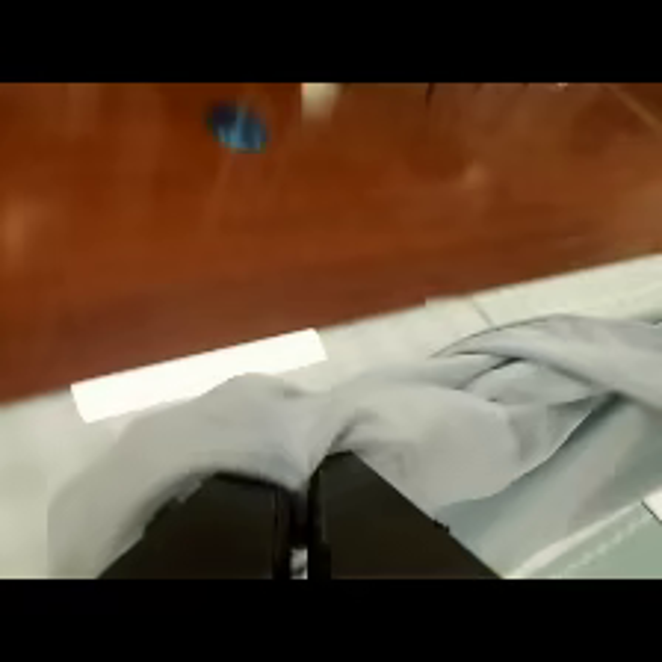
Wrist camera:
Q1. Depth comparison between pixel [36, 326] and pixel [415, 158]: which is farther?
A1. Pixel [415, 158]

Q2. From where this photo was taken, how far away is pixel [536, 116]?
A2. ~1.63 m

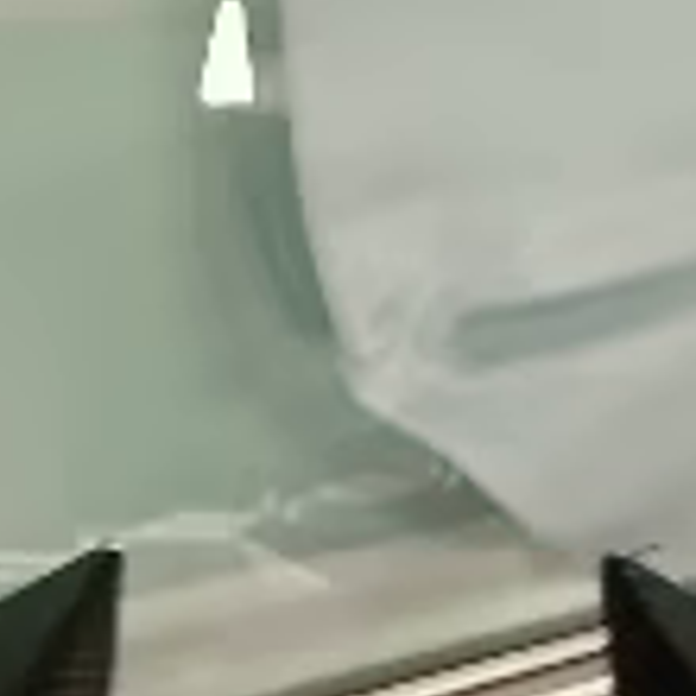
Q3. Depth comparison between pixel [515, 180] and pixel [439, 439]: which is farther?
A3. Pixel [439, 439]

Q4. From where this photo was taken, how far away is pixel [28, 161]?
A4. ~0.21 m

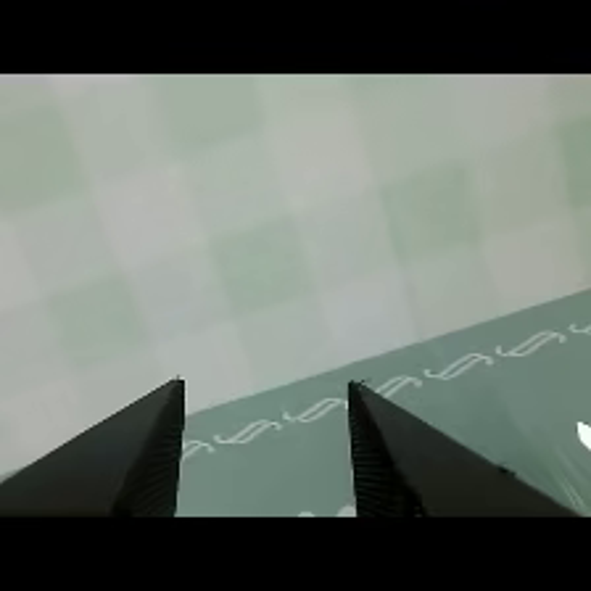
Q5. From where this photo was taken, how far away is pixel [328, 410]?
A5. ~0.30 m

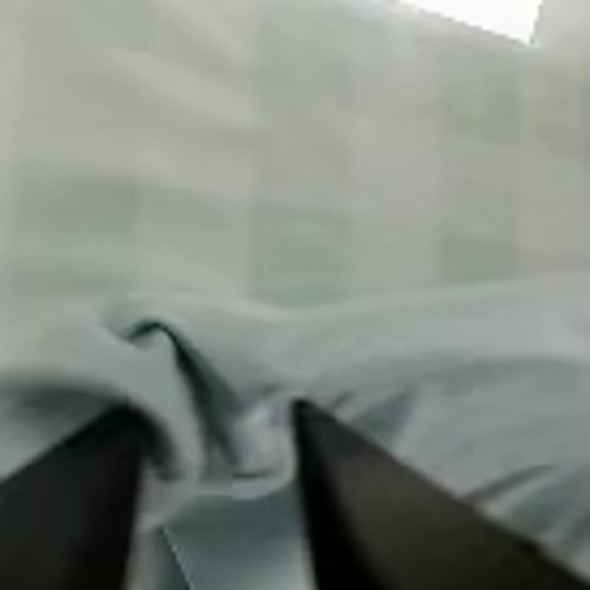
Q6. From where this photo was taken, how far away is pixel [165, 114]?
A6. ~0.31 m

